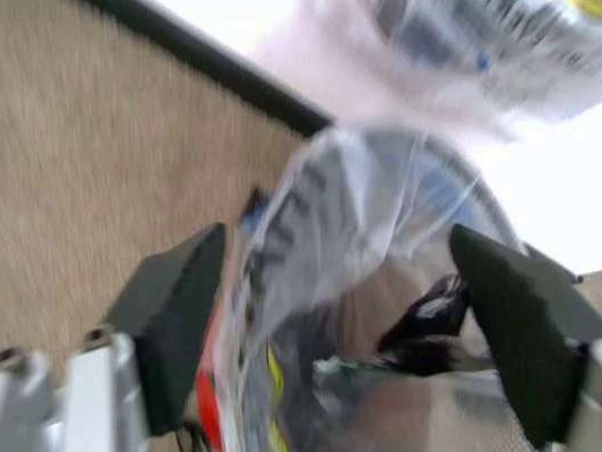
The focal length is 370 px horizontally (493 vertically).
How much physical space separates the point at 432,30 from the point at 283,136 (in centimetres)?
25.5

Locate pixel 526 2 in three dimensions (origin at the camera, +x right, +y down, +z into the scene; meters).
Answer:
(0.167, -0.123, 0.271)

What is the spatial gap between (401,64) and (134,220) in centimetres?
31.0

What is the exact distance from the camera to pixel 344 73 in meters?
0.44

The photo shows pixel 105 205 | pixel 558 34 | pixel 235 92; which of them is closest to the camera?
pixel 558 34

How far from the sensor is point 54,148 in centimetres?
39.5

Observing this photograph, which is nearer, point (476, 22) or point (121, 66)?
point (476, 22)

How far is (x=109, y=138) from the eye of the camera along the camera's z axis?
1.387 ft

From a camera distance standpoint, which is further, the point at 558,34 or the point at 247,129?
the point at 247,129

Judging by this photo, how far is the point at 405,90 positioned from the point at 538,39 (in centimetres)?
11.5

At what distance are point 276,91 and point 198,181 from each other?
0.13 m

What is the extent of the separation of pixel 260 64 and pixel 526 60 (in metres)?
0.28

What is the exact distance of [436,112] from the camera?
17.36 inches

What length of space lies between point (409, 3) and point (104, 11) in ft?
1.14

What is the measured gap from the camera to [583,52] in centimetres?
31.1

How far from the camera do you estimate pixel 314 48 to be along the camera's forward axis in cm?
41.9

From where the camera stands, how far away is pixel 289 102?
492 mm

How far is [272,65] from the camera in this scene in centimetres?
45.0

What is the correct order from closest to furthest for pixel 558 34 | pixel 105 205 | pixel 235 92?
pixel 558 34 < pixel 105 205 < pixel 235 92

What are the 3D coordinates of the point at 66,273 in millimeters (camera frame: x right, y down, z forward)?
(-241, 37, 379)

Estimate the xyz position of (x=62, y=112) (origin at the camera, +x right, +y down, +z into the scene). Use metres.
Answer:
(-0.259, -0.092, 0.406)

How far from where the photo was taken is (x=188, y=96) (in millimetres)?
472

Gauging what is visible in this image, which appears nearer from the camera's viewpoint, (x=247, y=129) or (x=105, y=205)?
(x=105, y=205)
